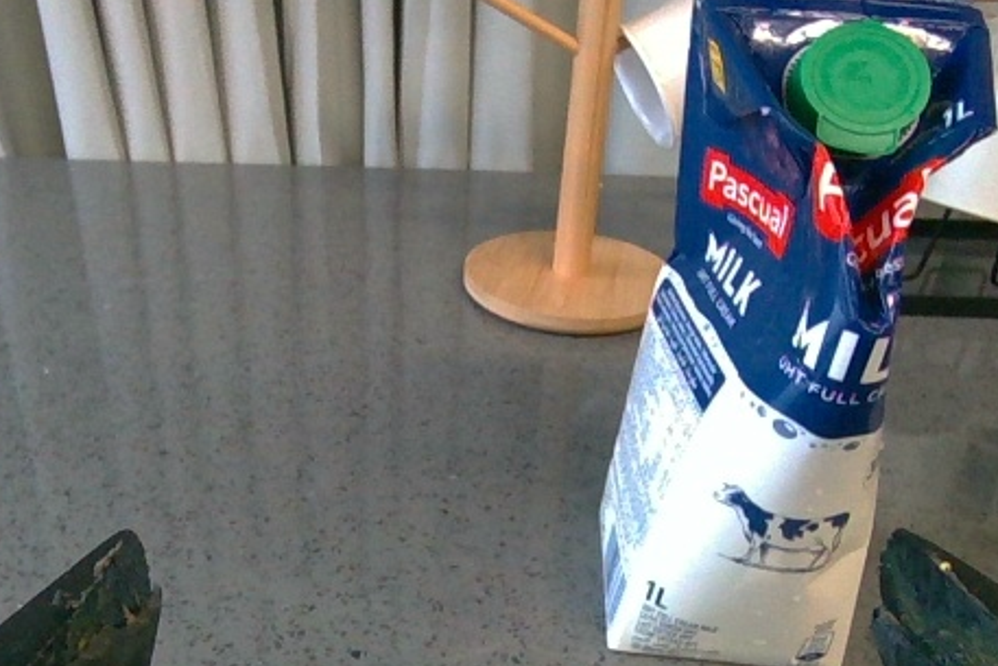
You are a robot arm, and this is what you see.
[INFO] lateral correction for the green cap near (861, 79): Right.
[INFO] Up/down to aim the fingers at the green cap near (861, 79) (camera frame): Up.
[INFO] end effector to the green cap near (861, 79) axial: 12.8 cm.
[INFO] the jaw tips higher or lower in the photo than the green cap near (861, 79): Lower.
